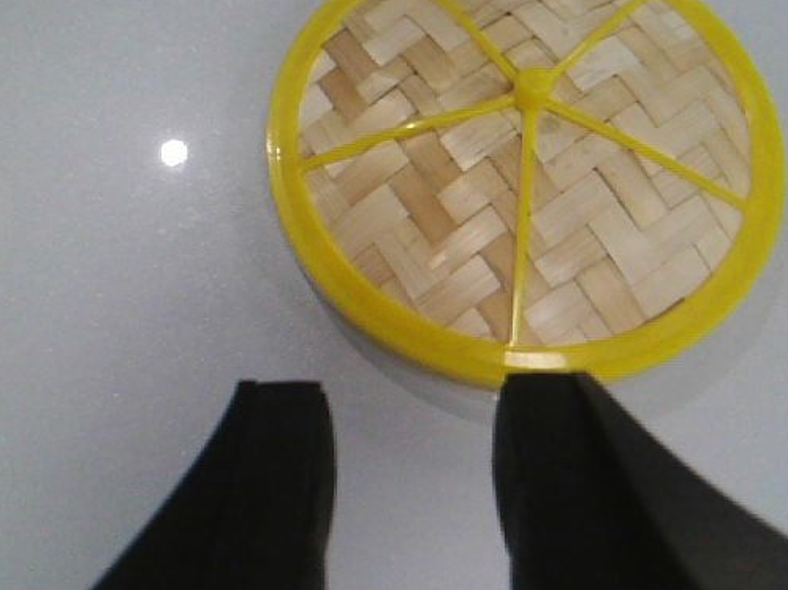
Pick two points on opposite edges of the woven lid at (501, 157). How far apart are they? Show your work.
Physical size ≈ 21.4 cm
Edge pixels: (271, 171), (779, 142)
Apparent size = √((779 - 271)² + (171 - 142)²) = 509 px
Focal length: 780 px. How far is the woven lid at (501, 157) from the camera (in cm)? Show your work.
Distance = focal length × physical size / apparent size = 780 × 21.4 / 509 = 32.8 cm
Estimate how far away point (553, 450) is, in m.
0.10
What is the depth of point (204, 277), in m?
0.32
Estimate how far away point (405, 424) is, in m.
0.30
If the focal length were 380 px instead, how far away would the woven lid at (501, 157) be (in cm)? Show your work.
Distance = focal length × physical size / apparent size = 380 × 21.4 / 509 = 16.0 cm
